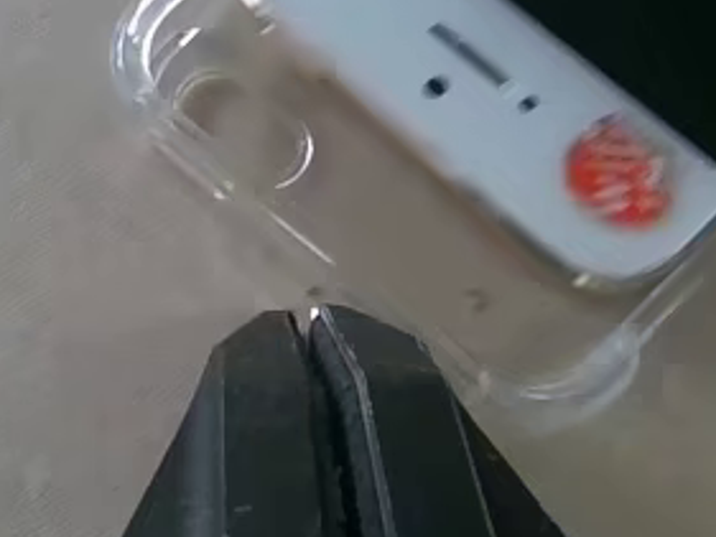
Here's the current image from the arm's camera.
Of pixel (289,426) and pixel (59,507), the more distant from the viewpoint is pixel (59,507).
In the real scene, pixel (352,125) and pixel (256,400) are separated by 52 millimetres, point to point.
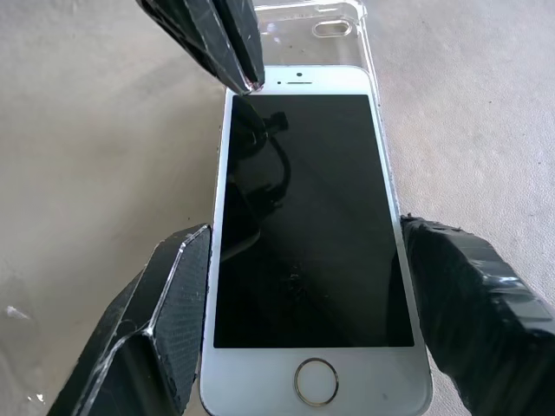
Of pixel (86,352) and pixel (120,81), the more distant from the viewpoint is pixel (120,81).
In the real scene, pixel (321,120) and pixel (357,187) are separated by 31 millimetres, point to point.
